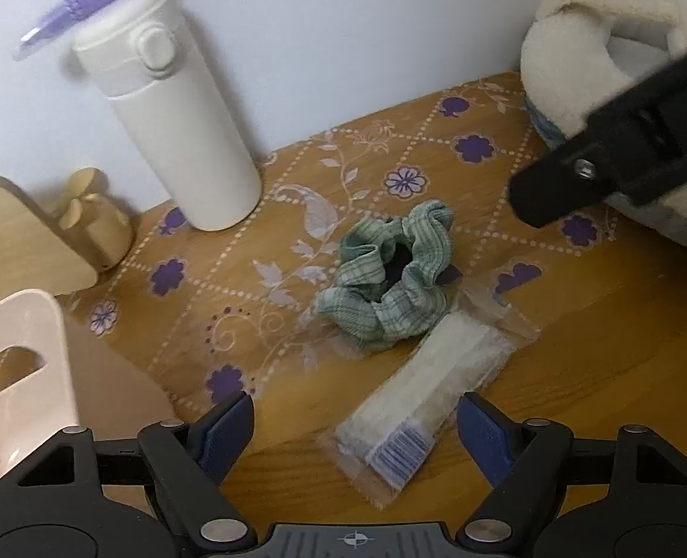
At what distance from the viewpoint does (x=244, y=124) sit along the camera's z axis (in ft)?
1.050

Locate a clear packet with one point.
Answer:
(421, 411)

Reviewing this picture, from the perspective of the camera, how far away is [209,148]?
26.0cm

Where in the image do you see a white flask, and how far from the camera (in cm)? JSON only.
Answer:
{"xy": [177, 116], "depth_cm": 22.9}

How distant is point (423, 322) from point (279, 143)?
0.649ft

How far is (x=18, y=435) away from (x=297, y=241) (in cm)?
24.7

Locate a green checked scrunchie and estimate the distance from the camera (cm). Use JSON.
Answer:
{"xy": [395, 274], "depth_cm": 24.4}

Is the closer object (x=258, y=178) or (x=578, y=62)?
(x=578, y=62)

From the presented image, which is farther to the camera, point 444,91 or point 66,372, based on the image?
point 444,91

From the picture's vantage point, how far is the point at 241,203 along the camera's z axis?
0.992 ft

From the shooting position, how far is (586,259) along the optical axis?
0.244 meters

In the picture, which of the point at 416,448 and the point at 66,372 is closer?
the point at 66,372

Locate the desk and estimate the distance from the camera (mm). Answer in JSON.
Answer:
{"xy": [627, 380], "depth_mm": 201}

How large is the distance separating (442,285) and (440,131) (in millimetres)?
136

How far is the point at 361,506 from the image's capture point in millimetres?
200

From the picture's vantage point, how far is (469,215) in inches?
10.94

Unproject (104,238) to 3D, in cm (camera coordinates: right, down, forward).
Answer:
(-17.7, -3.1, 29.5)

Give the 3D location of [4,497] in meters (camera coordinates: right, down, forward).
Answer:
(-0.062, 0.039, 0.055)

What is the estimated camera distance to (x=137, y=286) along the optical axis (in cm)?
30.3

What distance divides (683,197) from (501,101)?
0.184 metres

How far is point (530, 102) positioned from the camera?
0.261 metres
